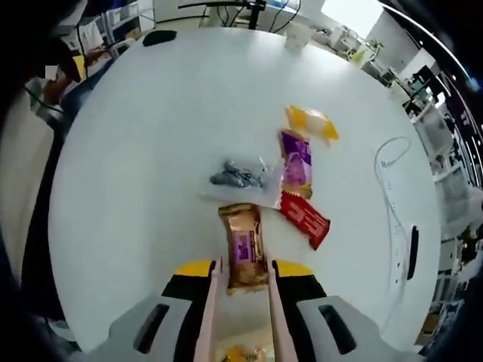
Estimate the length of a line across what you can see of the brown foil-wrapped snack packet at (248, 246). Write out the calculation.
Physical size ≈ 2.8 cm
Opposite edges: (229, 249), (262, 245)
Size in pixels = √((262 − 229)² + (249 − 245)²) = 33 px
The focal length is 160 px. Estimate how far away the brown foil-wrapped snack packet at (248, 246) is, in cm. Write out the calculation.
Distance = focal length × physical size ÷ size in pixels = 160 × 2.8 ÷ 33 = 13.6 cm
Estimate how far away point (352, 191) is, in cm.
18.7
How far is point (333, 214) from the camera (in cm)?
17.1
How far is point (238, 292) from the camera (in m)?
0.130
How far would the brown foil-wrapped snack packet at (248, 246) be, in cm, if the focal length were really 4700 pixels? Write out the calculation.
Distance = focal length × physical size ÷ size in pixels = 4700 × 2.8 ÷ 33 = 398.8 cm
